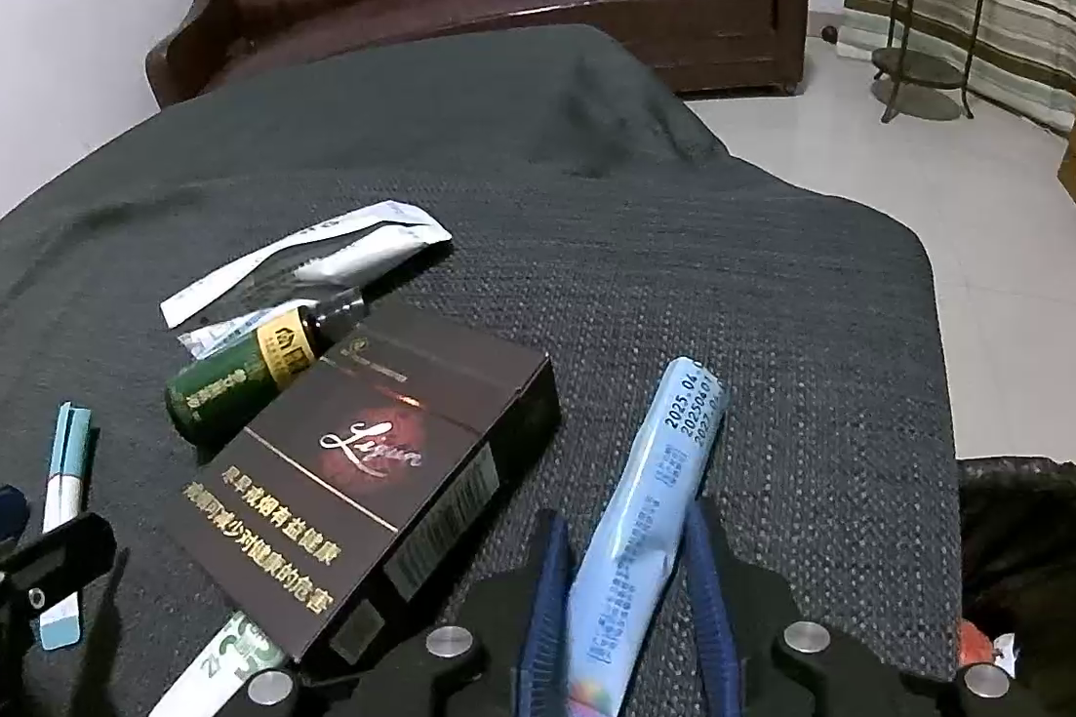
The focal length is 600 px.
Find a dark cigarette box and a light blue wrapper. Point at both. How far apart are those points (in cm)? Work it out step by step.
Dark cigarette box: pixel (332, 508), depth ≈ 10.2 cm
Light blue wrapper: pixel (629, 557), depth ≈ 10.6 cm
Gap across the image ≈ 5.7 cm
Depth gap = 10.6 − 10.2 = 0.4 cm
Total distance = √(gap across the image² + depth gap²) = √(5.7² + 0.4²) = 5.7 cm
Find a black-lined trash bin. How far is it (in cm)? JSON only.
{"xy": [1068, 566], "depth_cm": 23.4}
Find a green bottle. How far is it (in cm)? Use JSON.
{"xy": [228, 385], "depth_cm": 13.7}
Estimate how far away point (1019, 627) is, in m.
0.27
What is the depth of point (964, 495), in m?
0.24
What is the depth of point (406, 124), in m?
0.30
